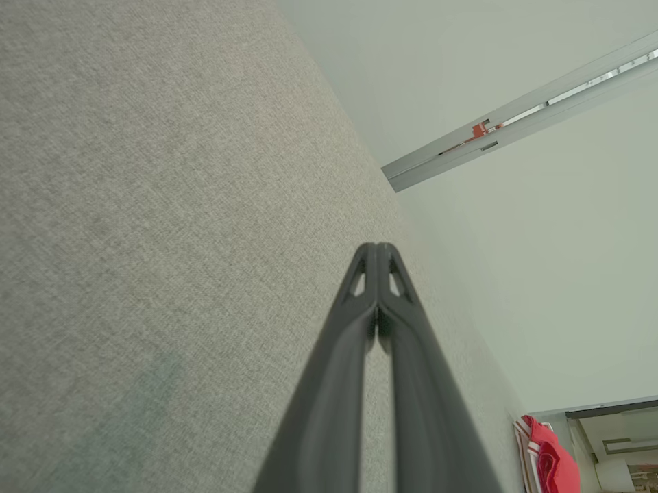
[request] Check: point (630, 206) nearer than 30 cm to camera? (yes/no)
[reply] no
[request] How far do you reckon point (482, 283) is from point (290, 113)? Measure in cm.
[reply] 74.8 cm
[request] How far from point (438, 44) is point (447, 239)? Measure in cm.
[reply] 43.9 cm
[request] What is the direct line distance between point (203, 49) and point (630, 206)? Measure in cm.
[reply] 84.3 cm
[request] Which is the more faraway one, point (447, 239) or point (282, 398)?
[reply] point (447, 239)
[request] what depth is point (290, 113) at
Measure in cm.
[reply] 29.2 cm
